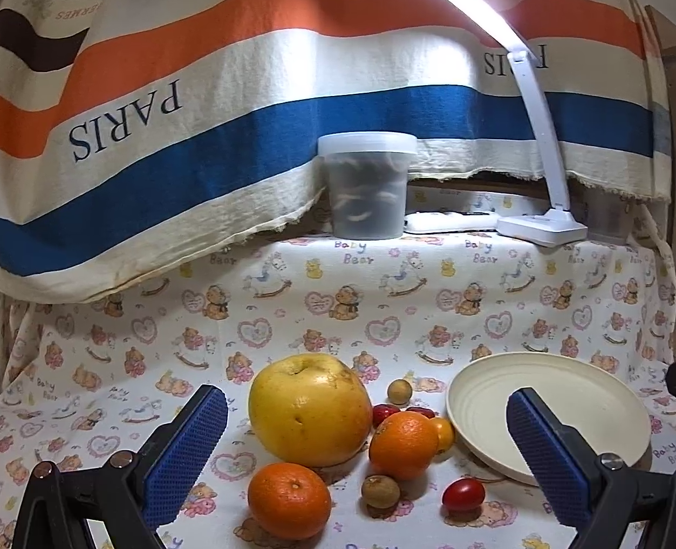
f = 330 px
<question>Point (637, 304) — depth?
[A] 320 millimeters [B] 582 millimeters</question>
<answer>A</answer>
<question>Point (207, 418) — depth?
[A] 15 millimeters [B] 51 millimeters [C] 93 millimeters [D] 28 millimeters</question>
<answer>C</answer>
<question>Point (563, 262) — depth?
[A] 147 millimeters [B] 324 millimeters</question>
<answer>B</answer>
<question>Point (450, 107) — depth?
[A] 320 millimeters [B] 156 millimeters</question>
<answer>A</answer>
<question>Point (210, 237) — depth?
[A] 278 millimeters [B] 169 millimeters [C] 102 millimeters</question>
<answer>A</answer>
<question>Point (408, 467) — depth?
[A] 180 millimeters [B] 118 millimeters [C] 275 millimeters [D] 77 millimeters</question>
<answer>A</answer>
